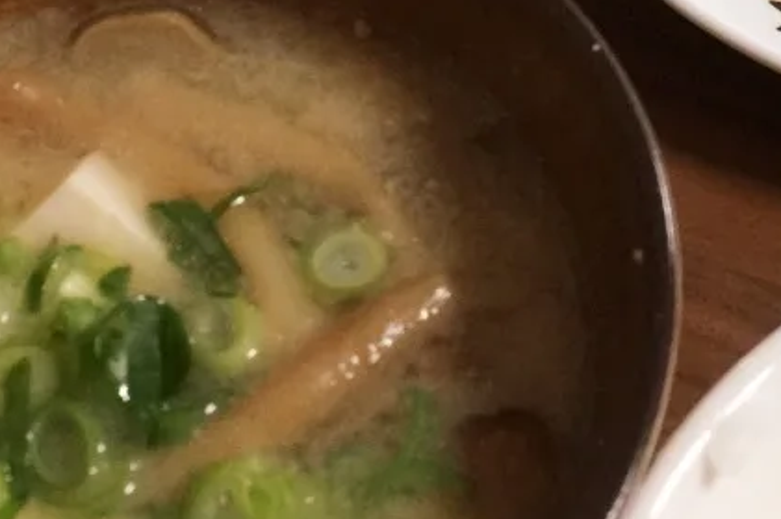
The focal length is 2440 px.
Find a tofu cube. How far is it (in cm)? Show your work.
Pixel: (104, 225)
Edges: (52, 191), (182, 280)
Span in the image = sqrt((182 - 52)^2 + (280 - 191)^2) = 158 px
Actual span: about 2.0 cm
Depth = focal length * actual span / span in the image = 2440 * 2.0 / 158 = 30.9 cm
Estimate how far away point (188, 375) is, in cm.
29.8
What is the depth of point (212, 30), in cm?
32.4
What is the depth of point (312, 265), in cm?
30.8
